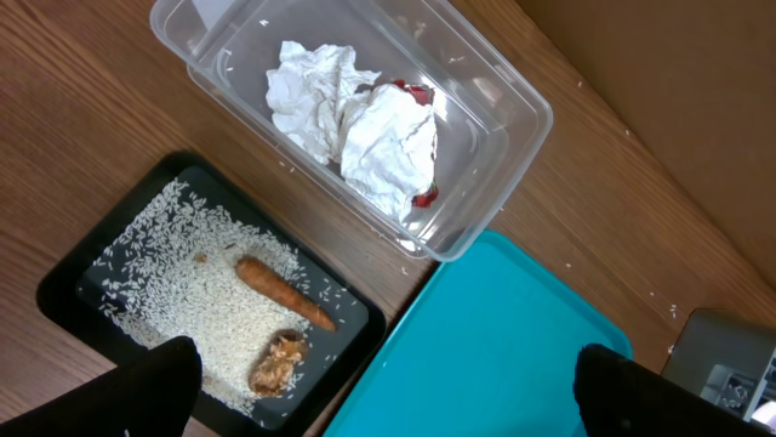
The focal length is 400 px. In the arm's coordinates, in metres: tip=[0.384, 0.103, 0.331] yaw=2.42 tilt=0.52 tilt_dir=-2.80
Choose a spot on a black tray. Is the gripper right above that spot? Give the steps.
Black tray: at (68, 290)
Where the gripper would land: (302, 249)
Offset right in the picture ≈ -0.213 m
Offset up in the picture ≈ -0.037 m
Picture right, in the arm's axes = (cos(yaw), sin(yaw)) = (cos(2.42), sin(2.42)) = (-0.751, 0.661)
Picture up, in the arm's axes = (-sin(yaw), cos(yaw)) = (-0.661, -0.751)
Move = offset right · picture right + offset up · picture up = -0.213 · (-0.751, 0.661) + (-0.037) · (-0.661, -0.751) = (0.184, -0.113) m
Target = tip + move = (0.384, 0.103) + (0.184, -0.113) = (0.568, -0.010) m
Length of the move = √(0.184² + (-0.113)²) = 0.216 m
Lined up (within 0.02 m)? 0.216 ≥ 0.02, so no
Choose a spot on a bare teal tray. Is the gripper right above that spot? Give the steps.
Bare teal tray: at (467, 376)
Where the gripper would land: (302, 249)
Offset right in the picture ≈ 0.194 m
Offset up in the picture ≈ -0.153 m
Picture right, in the arm's axes = (cos(yaw), sin(yaw)) = (cos(2.42), sin(2.42)) = (-0.751, 0.661)
Picture up, in the arm's axes = (-sin(yaw), cos(yaw)) = (-0.661, -0.751)
Move = offset right · picture right + offset up · picture up = 0.194 · (-0.751, 0.661) + (-0.153) · (-0.661, -0.751) = (-0.045, 0.243) m
Target = tip + move = (0.384, 0.103) + (-0.045, 0.243) = (0.339, 0.346) m
Length of the move = √((-0.045)² + 0.243²) = 0.247 m
Lined up (within 0.02 m)? 0.247 ≥ 0.02, so no
